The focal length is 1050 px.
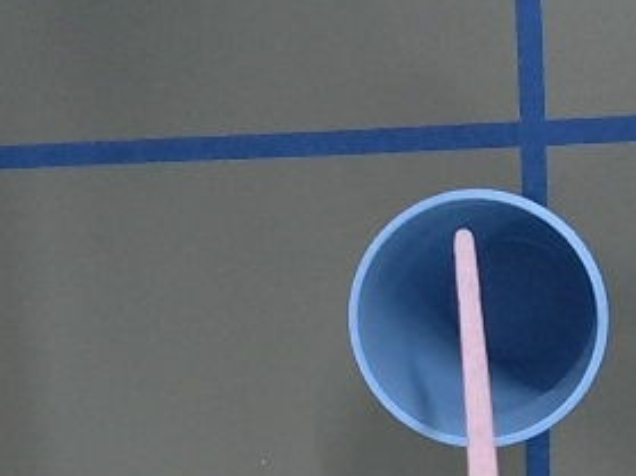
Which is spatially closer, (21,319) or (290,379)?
(290,379)

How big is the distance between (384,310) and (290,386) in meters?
0.106

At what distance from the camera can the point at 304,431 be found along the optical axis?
44.3 centimetres

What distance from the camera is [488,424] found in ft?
0.778

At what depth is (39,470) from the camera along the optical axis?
1.567 feet

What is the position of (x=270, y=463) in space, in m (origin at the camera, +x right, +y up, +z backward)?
(-0.021, -0.096, -0.447)

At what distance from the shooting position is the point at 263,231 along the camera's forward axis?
447 millimetres

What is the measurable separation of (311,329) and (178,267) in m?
0.063

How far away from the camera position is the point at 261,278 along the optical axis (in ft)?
1.467

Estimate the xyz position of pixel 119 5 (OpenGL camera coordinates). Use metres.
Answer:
(-0.082, 0.097, -0.464)

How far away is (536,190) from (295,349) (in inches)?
4.73

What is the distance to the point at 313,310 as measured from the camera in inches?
17.36

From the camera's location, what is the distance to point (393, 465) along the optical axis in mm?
432

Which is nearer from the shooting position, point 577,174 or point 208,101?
point 577,174

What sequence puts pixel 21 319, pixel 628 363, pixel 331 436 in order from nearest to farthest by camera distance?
pixel 628 363
pixel 331 436
pixel 21 319

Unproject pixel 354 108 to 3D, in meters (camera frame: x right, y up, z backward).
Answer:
(0.015, 0.052, -0.435)

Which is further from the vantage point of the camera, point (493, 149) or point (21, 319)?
point (21, 319)

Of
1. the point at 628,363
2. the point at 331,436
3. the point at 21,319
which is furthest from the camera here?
the point at 21,319

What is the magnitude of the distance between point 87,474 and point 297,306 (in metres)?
0.124

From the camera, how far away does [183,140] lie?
0.456 meters

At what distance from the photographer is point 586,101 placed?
0.409 metres

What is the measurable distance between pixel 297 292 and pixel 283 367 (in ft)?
0.107

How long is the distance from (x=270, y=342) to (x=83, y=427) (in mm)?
95
